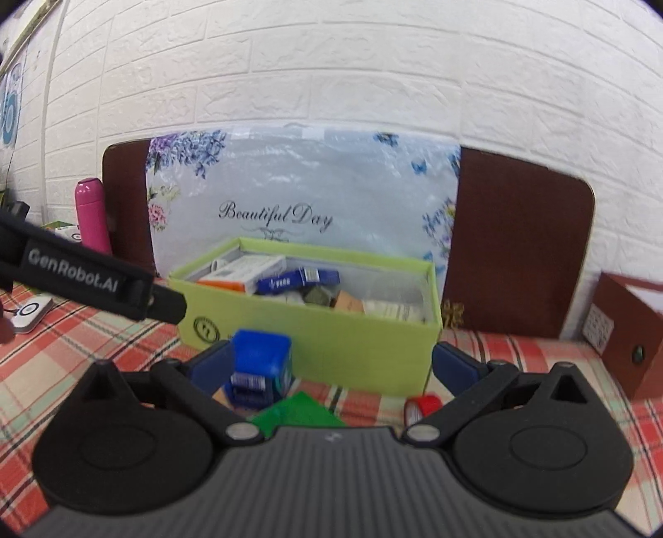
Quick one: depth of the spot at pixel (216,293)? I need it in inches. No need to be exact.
11 in

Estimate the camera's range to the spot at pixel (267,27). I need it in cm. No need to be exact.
35 cm

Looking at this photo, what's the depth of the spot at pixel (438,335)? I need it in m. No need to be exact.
0.24 m

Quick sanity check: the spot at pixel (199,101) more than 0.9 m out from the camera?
No

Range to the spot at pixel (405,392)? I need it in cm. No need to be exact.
28 cm

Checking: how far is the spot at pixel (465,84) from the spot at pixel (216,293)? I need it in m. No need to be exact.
0.39 m

